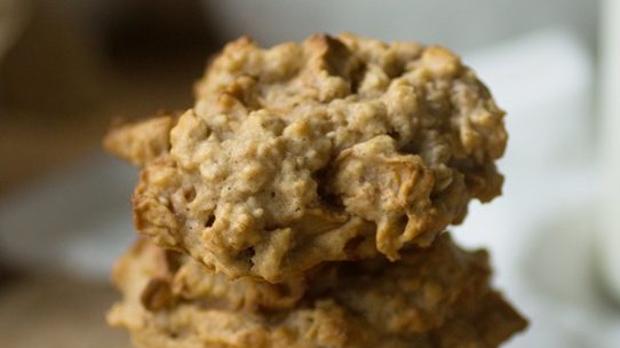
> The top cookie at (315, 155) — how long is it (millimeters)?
Looks like 62 millimeters.
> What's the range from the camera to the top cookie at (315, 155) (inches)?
14.4 inches.
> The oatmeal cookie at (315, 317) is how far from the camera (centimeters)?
Depth: 38.3 centimeters.
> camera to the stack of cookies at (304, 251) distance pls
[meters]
It's 0.370 meters away.
